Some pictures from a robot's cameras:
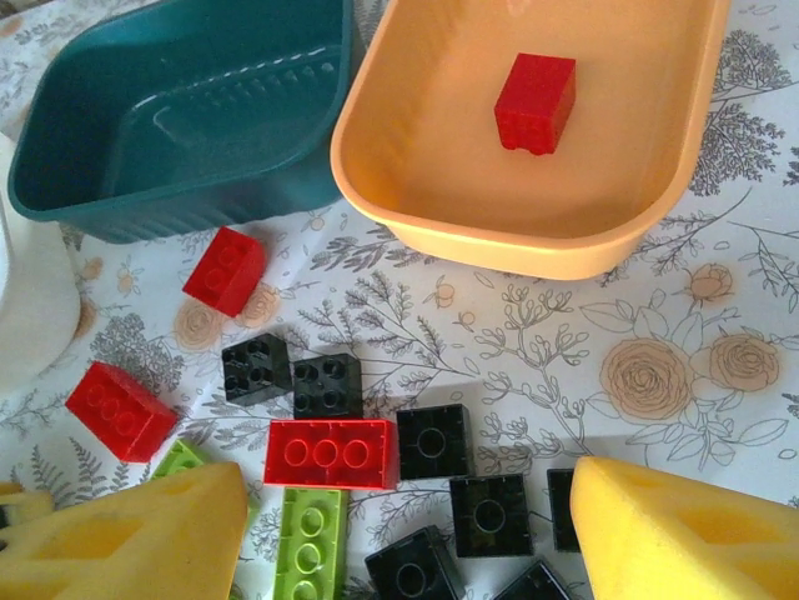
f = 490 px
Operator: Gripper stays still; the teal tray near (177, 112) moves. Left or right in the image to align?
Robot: Right.
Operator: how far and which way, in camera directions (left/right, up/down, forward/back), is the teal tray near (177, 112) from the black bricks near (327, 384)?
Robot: 5.6 inches left, then 7.6 inches up, then 5.4 inches forward.
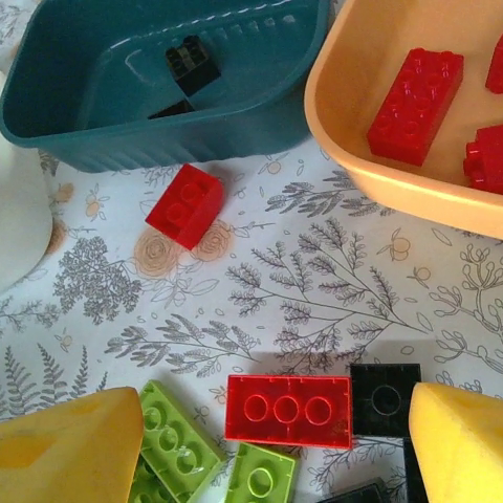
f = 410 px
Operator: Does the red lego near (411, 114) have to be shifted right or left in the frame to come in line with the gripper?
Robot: Left.
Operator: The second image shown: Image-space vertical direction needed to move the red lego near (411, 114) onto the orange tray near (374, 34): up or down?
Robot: Up.
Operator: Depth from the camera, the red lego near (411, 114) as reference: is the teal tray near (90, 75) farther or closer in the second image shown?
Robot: Farther.
